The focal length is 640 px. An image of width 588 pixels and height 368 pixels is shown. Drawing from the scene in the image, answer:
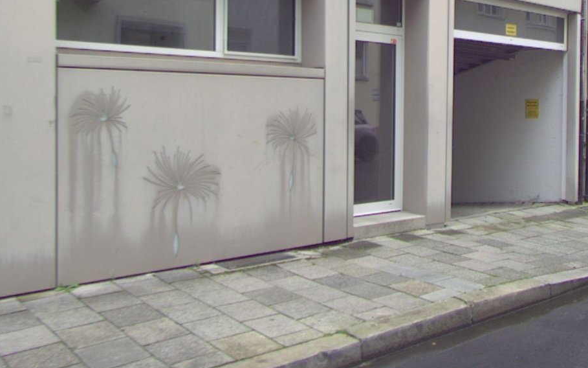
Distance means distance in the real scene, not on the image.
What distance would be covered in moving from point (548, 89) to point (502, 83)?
890 mm

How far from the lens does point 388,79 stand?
322 inches

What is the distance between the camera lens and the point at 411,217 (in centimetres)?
755

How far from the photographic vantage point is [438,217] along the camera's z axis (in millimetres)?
7852

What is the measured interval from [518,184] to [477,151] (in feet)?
3.20

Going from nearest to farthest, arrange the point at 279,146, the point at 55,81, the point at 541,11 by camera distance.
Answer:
1. the point at 55,81
2. the point at 279,146
3. the point at 541,11

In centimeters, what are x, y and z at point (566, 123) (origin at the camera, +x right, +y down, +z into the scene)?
(429, -91, 991)

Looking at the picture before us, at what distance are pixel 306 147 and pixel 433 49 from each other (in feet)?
7.27

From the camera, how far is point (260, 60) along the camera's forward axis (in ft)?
21.5

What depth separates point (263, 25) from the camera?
23.6 feet

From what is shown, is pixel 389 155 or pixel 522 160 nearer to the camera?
pixel 389 155

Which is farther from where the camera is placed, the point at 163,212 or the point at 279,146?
the point at 279,146

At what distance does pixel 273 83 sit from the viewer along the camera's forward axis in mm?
6184

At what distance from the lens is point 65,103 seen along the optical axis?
5.02 metres

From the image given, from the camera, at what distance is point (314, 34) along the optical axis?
672 cm

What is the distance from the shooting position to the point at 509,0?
28.3 feet

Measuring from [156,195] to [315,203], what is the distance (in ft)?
5.83

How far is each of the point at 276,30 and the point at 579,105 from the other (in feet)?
17.8

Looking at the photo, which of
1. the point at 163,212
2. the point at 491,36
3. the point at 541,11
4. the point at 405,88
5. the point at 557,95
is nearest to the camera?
the point at 163,212

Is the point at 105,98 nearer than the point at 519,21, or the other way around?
the point at 105,98

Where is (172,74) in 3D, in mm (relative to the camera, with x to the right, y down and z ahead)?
(-1046, -904, 5518)

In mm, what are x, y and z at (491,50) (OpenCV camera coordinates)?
(3064, -1978, 9670)

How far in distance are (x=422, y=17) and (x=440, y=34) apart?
1.00 ft
